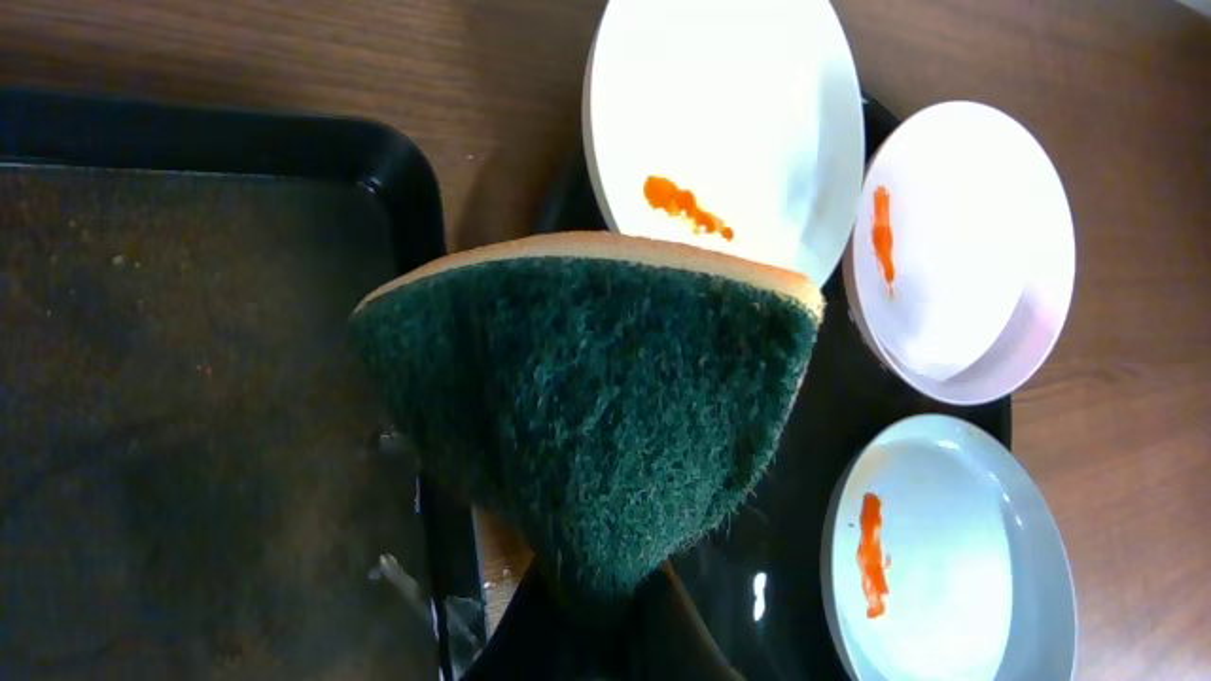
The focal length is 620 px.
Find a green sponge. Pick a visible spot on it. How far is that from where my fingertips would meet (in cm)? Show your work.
Where the fingertips would meet: pixel (600, 559), depth: about 9.5 cm
Green sponge: pixel (587, 407), depth: about 7.0 cm
Ahead = object depth - fingertip depth = 7.0 - 9.5 = -2.5 cm
Right of the fingertips: about -0.1 cm
Down from the fingertips: about -2.6 cm
Distance = sqrt(ahead^2 + right^2 + down^2) = sqrt((-2.5)^2 + (-0.1)^2 + (-2.6)^2) = 3.6 cm
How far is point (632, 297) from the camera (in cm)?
6.9
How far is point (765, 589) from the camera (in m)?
0.317
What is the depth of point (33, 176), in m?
0.189
